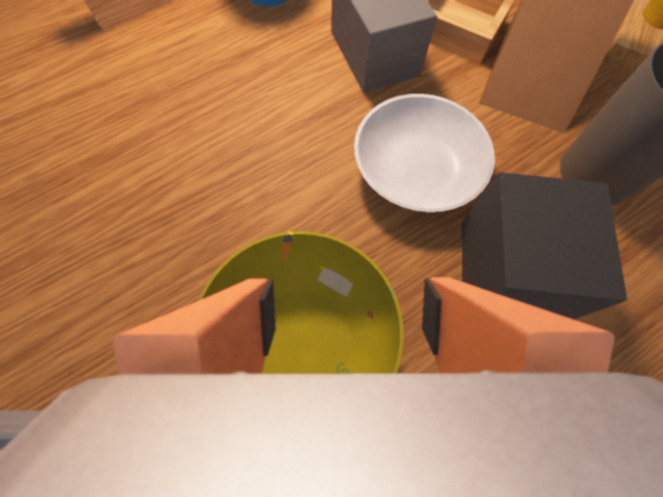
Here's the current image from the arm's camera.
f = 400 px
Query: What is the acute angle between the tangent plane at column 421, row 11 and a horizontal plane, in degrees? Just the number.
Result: 0
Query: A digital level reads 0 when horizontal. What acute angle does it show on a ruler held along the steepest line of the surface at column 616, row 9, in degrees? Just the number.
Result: 40
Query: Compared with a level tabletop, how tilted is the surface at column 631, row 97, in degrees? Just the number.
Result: 89
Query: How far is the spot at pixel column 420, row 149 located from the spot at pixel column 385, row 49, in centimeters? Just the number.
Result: 9.4
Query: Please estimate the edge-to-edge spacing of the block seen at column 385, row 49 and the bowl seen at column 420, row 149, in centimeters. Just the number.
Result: 3.8
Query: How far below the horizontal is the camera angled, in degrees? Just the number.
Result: 68
